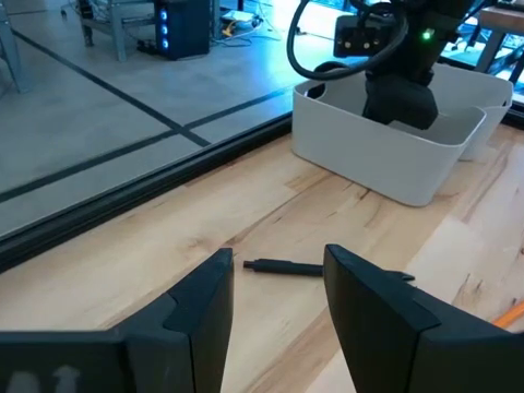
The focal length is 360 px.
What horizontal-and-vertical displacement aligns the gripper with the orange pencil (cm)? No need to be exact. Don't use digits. Right by twenty-one centimetres, down by twelve centimetres.
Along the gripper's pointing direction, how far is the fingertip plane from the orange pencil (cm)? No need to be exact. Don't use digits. Fourteen centimetres.
